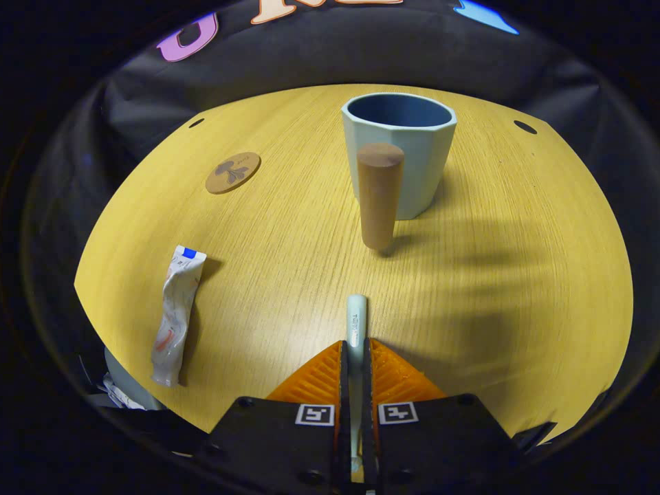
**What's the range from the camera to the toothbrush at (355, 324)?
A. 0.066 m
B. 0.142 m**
B

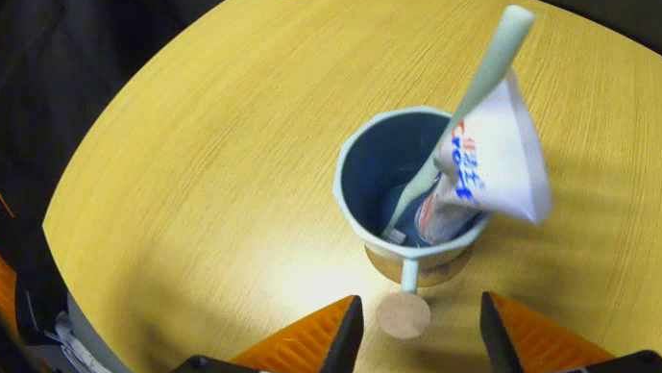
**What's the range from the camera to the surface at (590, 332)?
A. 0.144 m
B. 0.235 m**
A

